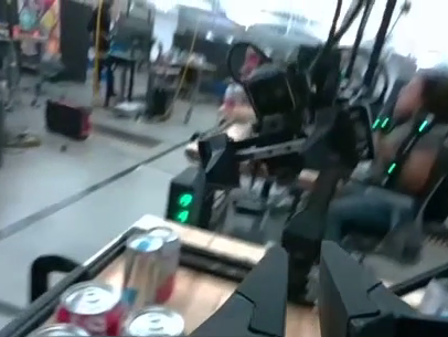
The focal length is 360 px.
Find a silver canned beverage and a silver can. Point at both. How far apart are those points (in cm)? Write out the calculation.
Silver canned beverage: at (145, 246), depth ≈ 55.9 cm
Silver can: at (157, 322), depth ≈ 35.7 cm
Difference across the image ≈ 8.9 cm
Depth difference = 55.9 − 35.7 = 20.2 cm
Straight-line distance = √(difference across the image² + depth difference²) = √(8.9² + 20.2²) = 22.1 cm
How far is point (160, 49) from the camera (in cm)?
528.5
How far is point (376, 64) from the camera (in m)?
1.622
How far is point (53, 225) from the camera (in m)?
2.493
